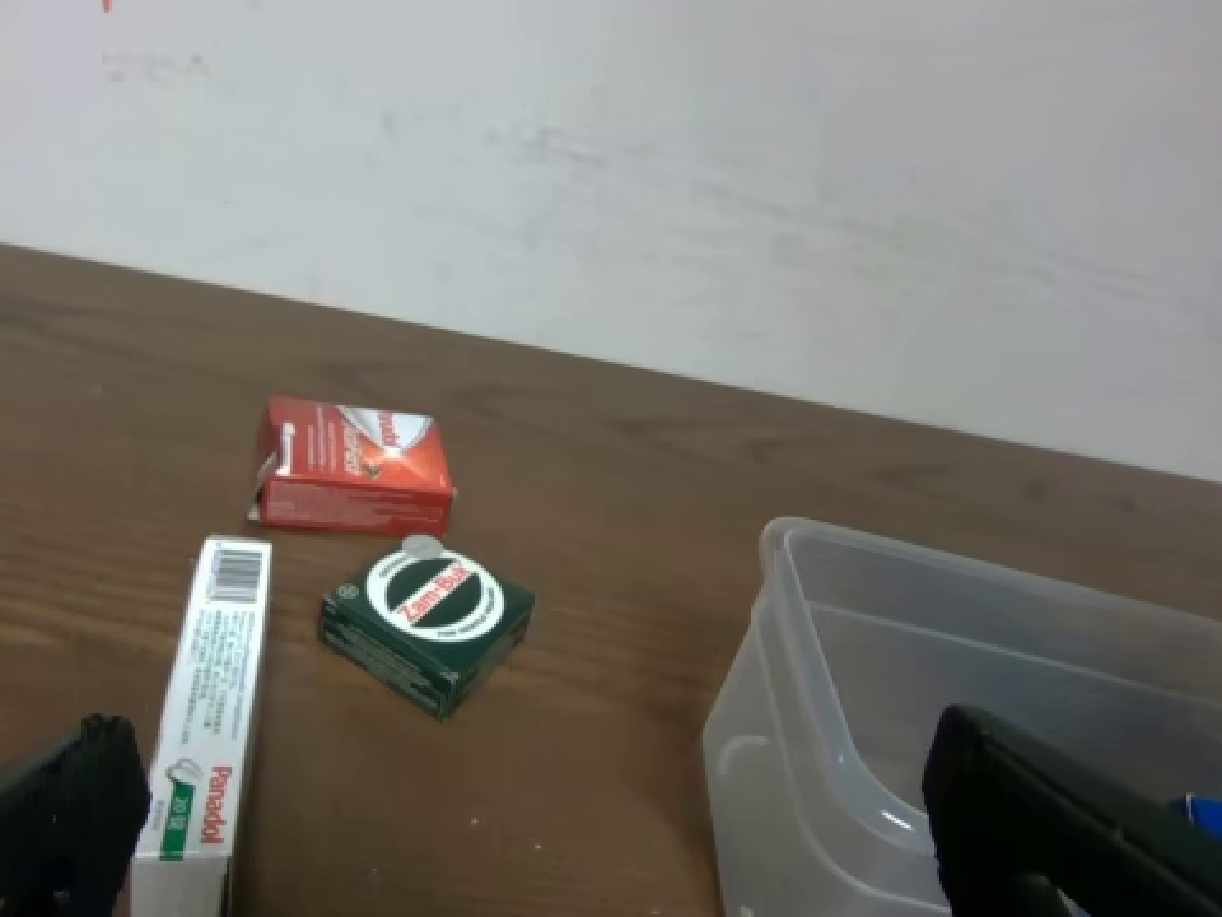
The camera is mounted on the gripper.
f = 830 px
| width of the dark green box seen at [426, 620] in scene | 2.5 inches. |
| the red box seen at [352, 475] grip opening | 3.4 inches. |
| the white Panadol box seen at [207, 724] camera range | 8.9 inches. |
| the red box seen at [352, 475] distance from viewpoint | 14.9 inches. |
